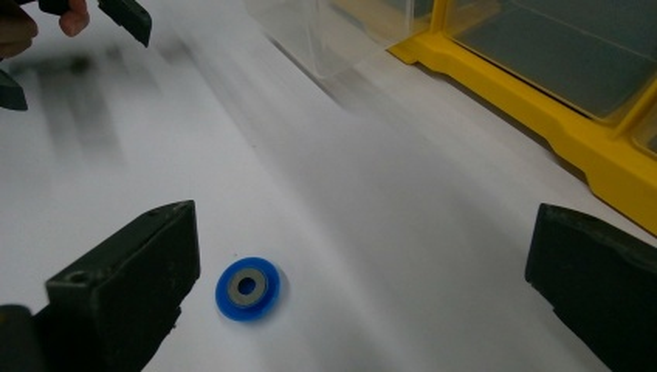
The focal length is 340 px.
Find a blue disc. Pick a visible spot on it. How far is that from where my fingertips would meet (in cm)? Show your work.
Where the fingertips would meet: at (354, 205), depth ~ 11.2 cm
Blue disc: at (247, 290), depth ~ 15.1 cm
Ahead = object depth - fingertip depth = 15.1 - 11.2 = 3.9 cm
Right of the fingertips ~ -4.5 cm
Down from the fingertips ~ 4.1 cm
Straight-line distance = sqrt(ahead**2 + right**2 + down**2) = sqrt(3.9**2 + (-4.5)**2 + 4.1**2) = 7.2 cm
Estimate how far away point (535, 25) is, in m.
0.176
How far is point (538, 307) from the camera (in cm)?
13.8
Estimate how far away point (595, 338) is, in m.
0.071
